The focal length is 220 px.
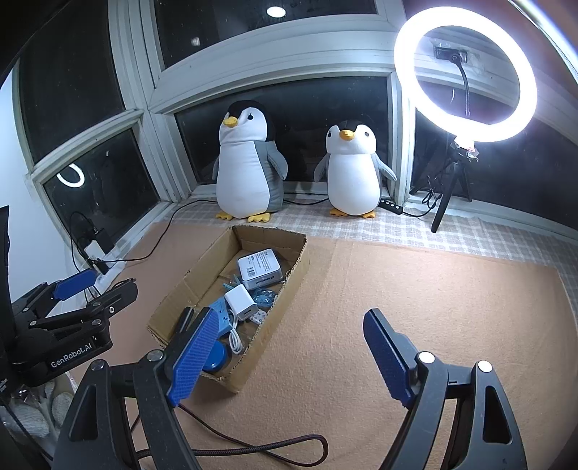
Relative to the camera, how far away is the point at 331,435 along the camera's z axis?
193 millimetres

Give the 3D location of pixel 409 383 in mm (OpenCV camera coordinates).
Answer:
(42, 47, 61)

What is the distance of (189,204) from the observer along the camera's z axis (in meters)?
0.699

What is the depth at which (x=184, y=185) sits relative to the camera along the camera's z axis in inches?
28.02

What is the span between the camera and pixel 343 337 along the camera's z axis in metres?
0.291

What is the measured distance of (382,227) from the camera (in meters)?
0.452

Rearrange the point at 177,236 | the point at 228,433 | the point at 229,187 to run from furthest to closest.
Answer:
the point at 177,236 > the point at 229,187 > the point at 228,433

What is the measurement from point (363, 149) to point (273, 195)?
9.38 inches

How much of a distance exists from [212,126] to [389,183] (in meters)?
0.529

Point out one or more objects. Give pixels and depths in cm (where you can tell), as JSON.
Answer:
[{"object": "braided cable", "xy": [260, 448]}, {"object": "white charger", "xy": [240, 302], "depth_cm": 31.9}, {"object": "shallow cardboard box", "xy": [289, 292], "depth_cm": 32.2}]

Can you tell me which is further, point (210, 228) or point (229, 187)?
point (210, 228)

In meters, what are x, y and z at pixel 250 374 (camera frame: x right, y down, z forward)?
(-0.054, 0.166, 0.267)

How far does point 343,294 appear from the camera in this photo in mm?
345

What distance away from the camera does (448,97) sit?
0.248m

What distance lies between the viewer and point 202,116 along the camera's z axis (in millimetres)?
551

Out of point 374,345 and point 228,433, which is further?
point 228,433

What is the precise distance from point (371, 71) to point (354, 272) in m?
0.409

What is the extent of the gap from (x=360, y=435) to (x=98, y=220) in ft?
2.595
